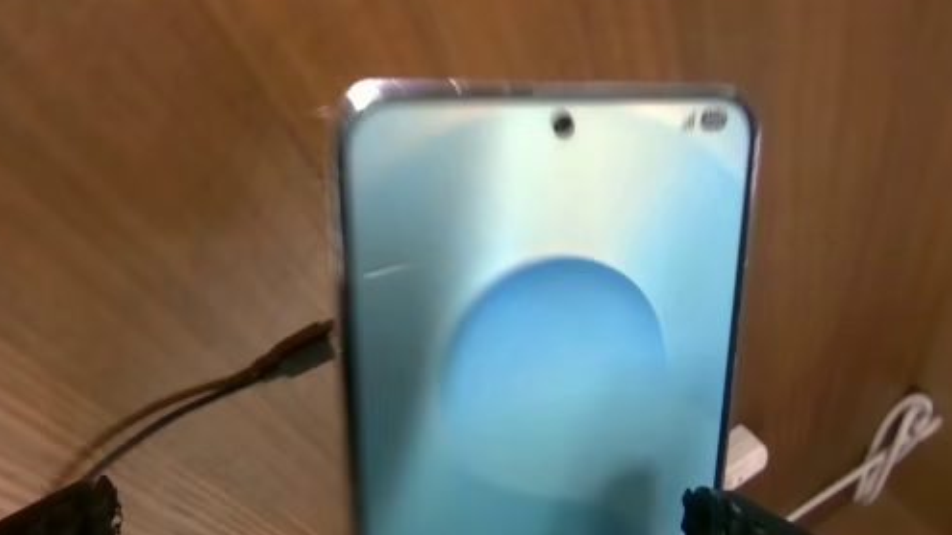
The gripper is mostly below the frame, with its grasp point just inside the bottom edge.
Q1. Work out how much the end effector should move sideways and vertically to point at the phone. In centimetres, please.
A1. right 2.1 centimetres, up 4.3 centimetres

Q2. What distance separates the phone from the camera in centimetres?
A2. 9.6 centimetres

